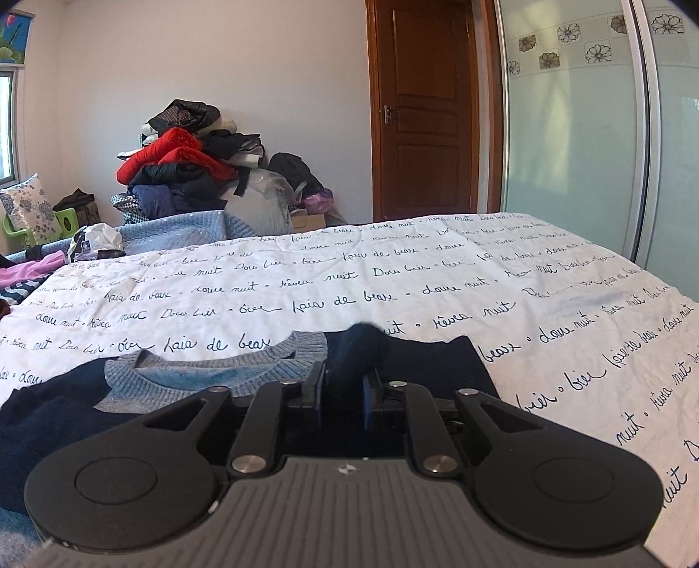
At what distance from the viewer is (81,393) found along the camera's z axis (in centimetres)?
20.8

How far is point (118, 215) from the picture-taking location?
2.125 metres

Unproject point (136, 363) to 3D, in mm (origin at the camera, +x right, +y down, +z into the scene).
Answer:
(-185, 62, 240)

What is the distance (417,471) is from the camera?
0.193 feet

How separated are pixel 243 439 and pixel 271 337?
0.820ft

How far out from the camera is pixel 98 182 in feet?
6.408

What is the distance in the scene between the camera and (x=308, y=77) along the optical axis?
1.960 metres

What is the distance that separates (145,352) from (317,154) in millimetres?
2222

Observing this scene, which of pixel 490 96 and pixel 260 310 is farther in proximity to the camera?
pixel 490 96

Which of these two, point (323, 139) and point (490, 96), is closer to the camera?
point (490, 96)

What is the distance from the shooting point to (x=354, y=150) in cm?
225.4

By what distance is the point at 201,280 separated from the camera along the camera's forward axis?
17.53 inches

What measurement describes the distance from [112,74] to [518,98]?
276.3cm

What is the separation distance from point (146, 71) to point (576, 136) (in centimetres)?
270.1

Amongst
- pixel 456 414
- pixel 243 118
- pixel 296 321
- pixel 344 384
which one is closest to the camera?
pixel 456 414

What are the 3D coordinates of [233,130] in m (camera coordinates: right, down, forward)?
(-0.769, -1.118, 1.938)

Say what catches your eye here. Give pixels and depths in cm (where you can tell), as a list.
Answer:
- grey collar (218, 371): 23.9 cm
- sweater (183, 380): 23.4 cm
- bunched navy sleeve (363, 349)

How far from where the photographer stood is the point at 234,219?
937mm
